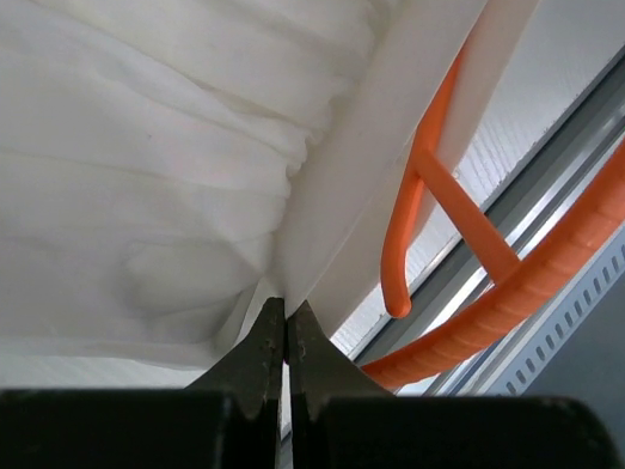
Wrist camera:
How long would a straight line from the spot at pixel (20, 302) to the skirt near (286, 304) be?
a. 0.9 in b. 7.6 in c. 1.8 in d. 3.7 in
d
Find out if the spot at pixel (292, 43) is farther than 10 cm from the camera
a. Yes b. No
a
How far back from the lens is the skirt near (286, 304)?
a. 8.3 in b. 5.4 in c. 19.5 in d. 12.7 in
b
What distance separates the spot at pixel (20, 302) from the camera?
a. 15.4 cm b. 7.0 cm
a
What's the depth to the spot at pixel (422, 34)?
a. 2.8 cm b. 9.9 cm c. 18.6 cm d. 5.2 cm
c
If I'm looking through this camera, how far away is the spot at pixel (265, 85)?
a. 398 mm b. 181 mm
b
